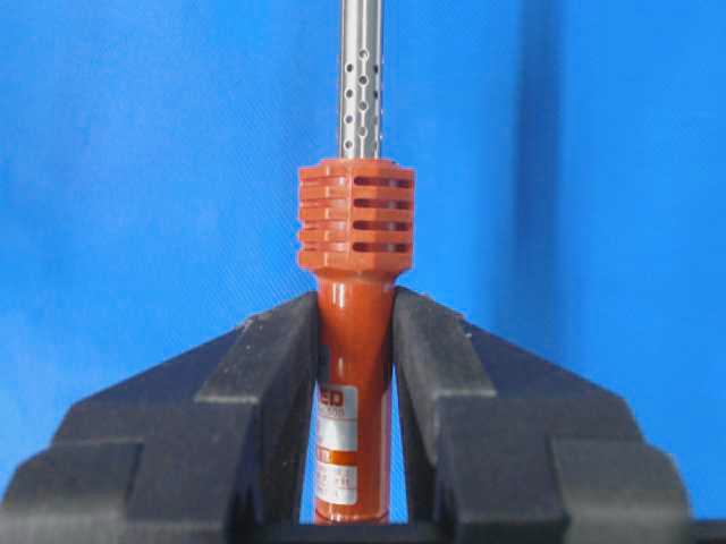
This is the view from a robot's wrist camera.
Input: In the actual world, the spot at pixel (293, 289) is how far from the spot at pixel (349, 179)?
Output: 0.07 metres
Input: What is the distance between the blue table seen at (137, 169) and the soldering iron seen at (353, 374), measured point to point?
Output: 0.11 metres
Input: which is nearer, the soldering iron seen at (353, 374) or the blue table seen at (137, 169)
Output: the soldering iron
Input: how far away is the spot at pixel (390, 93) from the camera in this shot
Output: 0.21 metres
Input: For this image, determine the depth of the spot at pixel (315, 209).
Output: 0.15 metres
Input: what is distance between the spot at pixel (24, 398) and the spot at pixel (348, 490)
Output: 0.12 metres
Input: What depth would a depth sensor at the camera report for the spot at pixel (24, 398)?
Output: 0.23 metres
